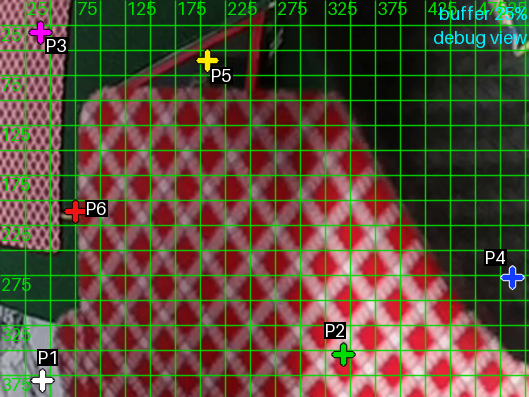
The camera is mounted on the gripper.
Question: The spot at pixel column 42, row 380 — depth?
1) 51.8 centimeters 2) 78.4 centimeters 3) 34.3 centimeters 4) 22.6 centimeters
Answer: 4

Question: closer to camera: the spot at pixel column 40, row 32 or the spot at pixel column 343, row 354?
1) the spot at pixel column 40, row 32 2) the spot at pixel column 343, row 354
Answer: 2

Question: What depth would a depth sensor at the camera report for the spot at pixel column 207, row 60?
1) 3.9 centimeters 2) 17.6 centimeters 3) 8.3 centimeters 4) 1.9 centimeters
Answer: 2

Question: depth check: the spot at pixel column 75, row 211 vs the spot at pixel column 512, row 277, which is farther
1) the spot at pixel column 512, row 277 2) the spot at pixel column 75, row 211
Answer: 2

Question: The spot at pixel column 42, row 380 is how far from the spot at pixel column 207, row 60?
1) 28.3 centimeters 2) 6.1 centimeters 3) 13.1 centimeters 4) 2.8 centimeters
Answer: 3

